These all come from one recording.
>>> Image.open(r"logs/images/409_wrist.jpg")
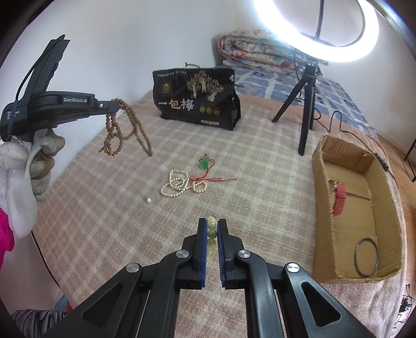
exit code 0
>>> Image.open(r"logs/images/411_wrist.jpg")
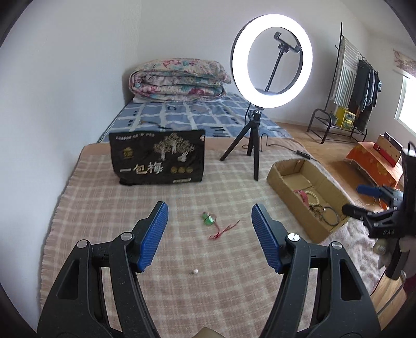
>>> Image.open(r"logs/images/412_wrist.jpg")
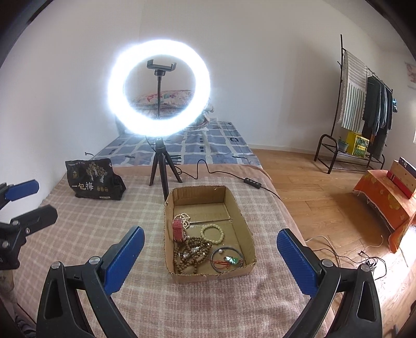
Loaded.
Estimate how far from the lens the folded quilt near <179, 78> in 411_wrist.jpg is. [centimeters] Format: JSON {"result_cm": 100.4}
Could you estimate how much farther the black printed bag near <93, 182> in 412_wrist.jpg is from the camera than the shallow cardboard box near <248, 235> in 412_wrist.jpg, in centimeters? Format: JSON {"result_cm": 12.6}
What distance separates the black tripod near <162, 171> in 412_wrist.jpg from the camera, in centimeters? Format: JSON {"result_cm": 47.1}
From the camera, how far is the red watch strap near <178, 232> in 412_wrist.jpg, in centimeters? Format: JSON {"result_cm": 33.1}
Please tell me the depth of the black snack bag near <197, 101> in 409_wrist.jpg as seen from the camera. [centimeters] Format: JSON {"result_cm": 35.6}
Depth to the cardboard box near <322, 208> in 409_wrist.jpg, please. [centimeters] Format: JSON {"result_cm": 18.6}
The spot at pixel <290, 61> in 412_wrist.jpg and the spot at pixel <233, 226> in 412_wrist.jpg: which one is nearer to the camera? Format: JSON {"result": "spot at pixel <233, 226> in 412_wrist.jpg"}
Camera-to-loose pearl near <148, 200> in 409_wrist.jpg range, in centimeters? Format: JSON {"result_cm": 25.7}
